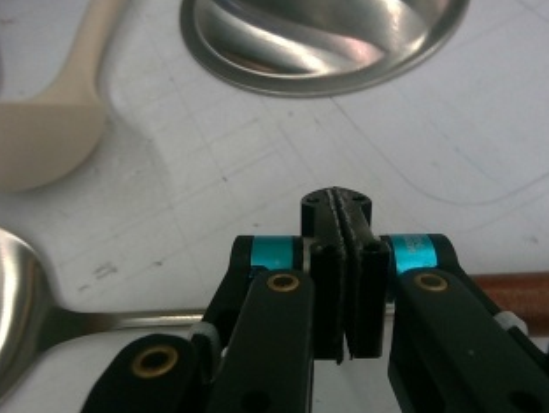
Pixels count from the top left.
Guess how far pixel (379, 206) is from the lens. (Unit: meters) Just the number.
0.135

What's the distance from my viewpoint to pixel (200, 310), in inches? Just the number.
5.1

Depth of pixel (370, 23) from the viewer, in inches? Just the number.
6.7

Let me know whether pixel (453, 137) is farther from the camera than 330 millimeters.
no

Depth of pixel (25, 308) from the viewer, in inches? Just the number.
5.6

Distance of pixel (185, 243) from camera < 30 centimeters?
yes

